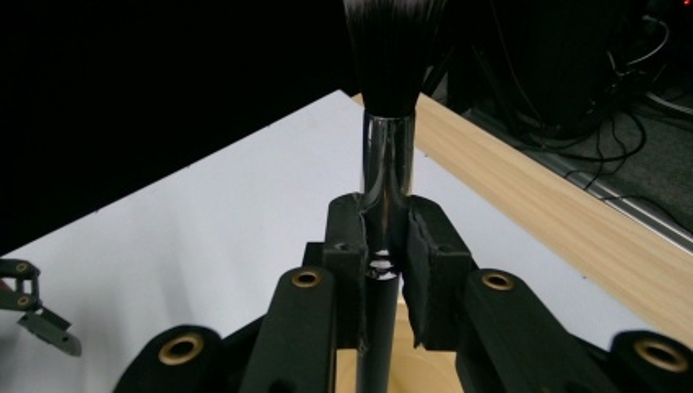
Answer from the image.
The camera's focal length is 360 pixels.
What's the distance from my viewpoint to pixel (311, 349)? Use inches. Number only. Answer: 2.1
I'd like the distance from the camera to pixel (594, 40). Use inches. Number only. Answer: 43.8
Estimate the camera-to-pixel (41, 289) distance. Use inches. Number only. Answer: 15.5
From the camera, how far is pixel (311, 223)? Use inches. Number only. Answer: 15.2
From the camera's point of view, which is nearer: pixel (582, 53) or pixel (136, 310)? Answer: pixel (136, 310)
